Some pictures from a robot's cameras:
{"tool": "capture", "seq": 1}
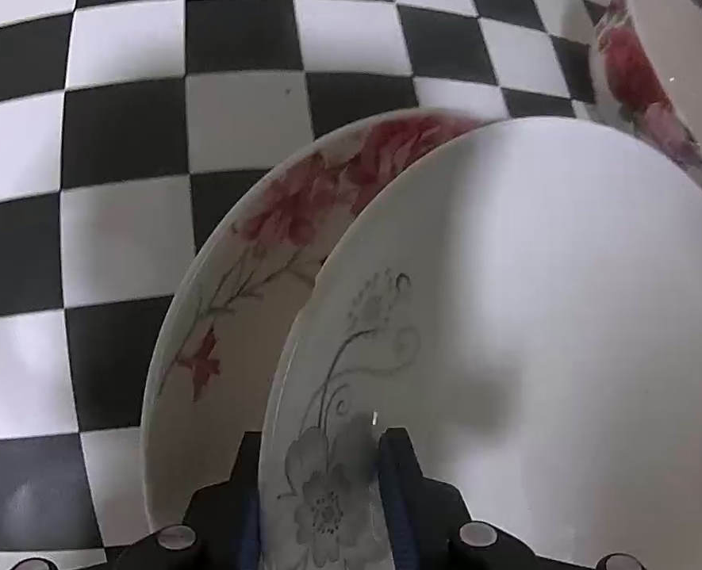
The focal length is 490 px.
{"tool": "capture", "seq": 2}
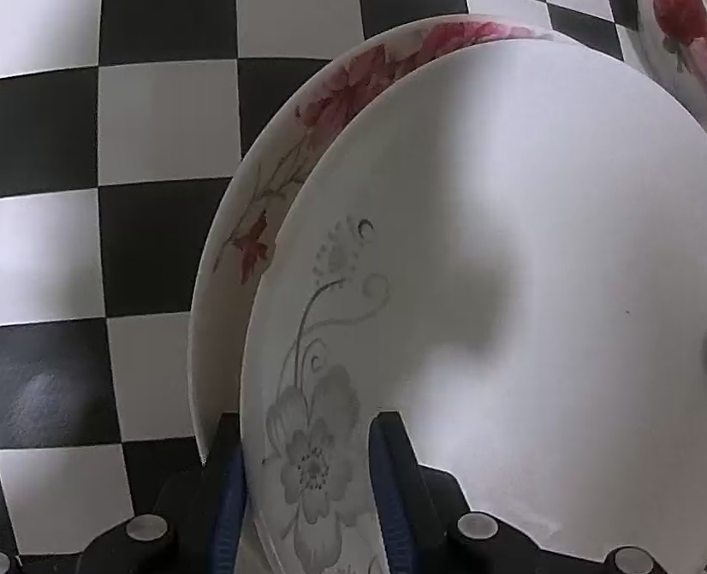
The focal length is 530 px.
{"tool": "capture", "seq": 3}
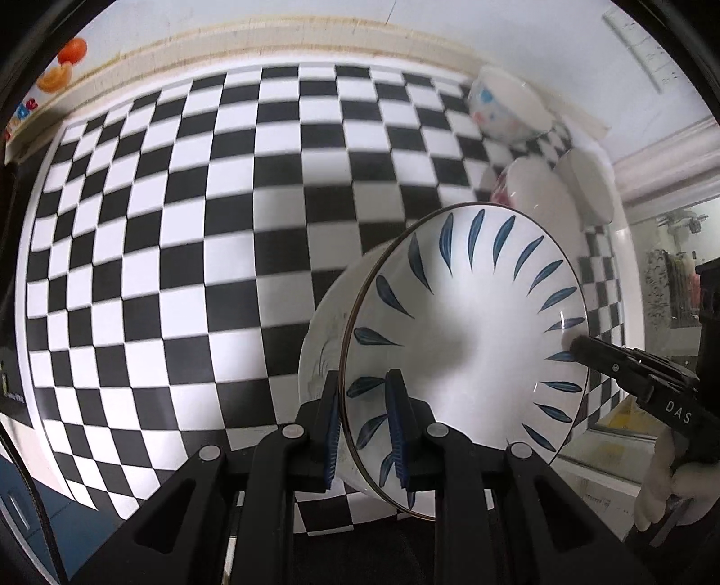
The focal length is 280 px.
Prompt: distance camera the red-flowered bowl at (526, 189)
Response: 209 mm

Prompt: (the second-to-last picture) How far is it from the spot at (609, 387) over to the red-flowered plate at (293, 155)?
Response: 124 mm

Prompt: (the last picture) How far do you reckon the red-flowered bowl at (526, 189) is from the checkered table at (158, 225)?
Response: 337 mm

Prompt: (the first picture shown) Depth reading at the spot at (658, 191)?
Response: 146 mm

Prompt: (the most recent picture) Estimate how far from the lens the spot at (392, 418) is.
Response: 90 mm

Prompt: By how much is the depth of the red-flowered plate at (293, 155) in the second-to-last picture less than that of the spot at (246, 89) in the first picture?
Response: 43 mm

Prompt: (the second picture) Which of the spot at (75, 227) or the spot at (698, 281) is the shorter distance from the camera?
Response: the spot at (75, 227)

